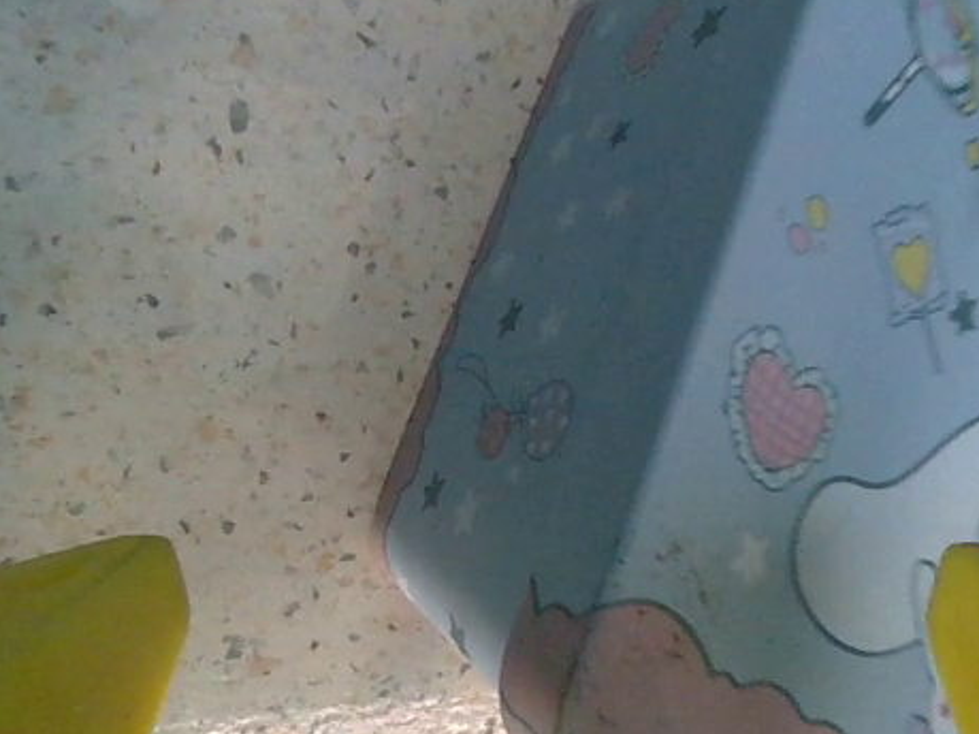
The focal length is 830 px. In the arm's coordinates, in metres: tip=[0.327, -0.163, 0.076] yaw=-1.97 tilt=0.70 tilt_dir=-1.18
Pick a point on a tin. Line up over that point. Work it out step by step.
Tin: pixel (867, 301)
Where the gripper would land: (555, 583)
Offset right in the image ≈ 0.039 m
Offset up in the image ≈ 0.031 m
Image right, in the arm's axes = (cos(yaw), sin(yaw)) = (cos(-1.97), sin(-1.97)) = (-0.389, -0.921)
Image up, in the arm's axes = (-sin(yaw), cos(yaw)) = (0.921, -0.389)
Move = offset right × image right + offset up × image up = 0.039 × (-0.389, -0.921) + 0.031 × (0.921, -0.389) = (0.013, -0.048) m
Target = tip + move = (0.327, -0.163) + (0.013, -0.048) = (0.340, -0.211) m
Length of the move = √(0.013² + (-0.048)²) = 0.050 m
Lined up before the move (within 0.02 m)? 0.050 ≥ 0.02, so no
